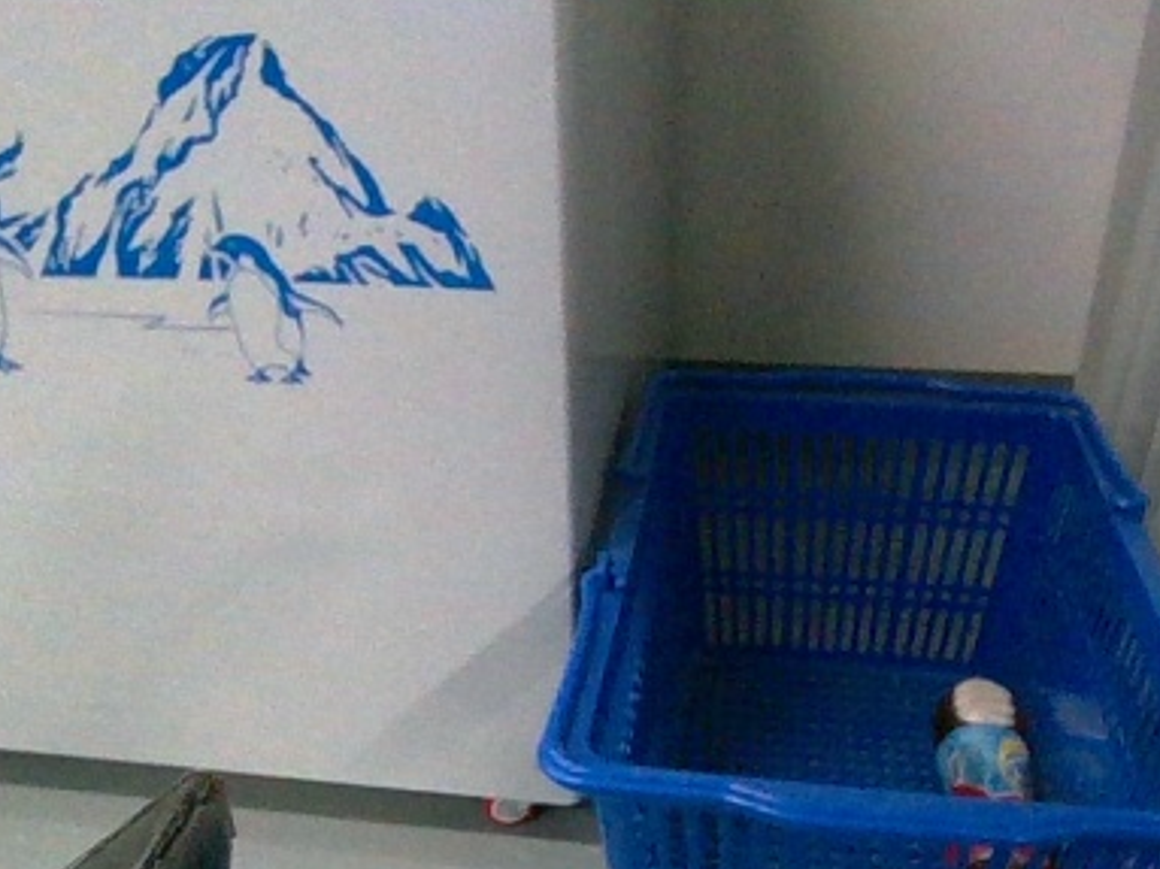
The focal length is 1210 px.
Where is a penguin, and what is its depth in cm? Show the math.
Location: (261, 301)
Endpoints: (212, 270), (305, 356)
Size in pixels = √((305 − 212)² + (356 − 270)²) = 127 px
Real size ≈ 6.4 cm
Depth = focal length × real size / size in pixels = 1210 × 6.4 / 127 = 61.0 cm
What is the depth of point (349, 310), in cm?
63.2
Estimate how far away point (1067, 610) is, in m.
0.776
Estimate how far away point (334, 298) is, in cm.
62.8
